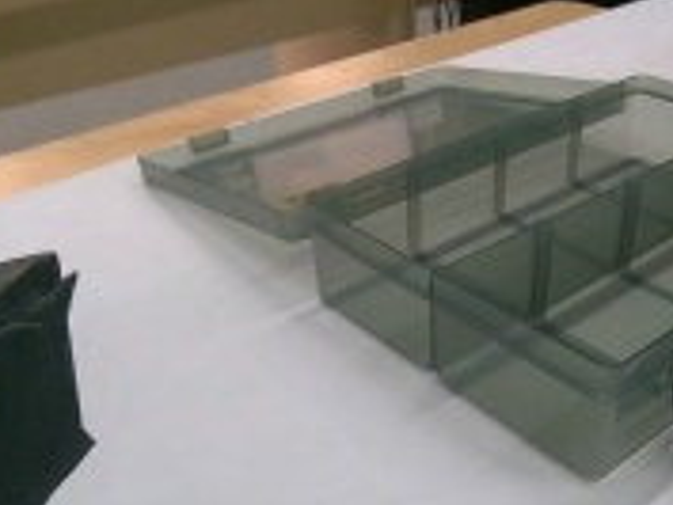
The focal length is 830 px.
How far is the surface at (x=465, y=214) from the box at (x=614, y=252)? Tell me briefly.
~6.7 cm
How much is the distance from the surface at (x=549, y=252) to the surface at (x=355, y=487)? Tell me briefly.
About 10.5 cm, straight-line.
Is the box at (x=614, y=252) farther from the camera than the surface at (x=541, y=347)?
yes
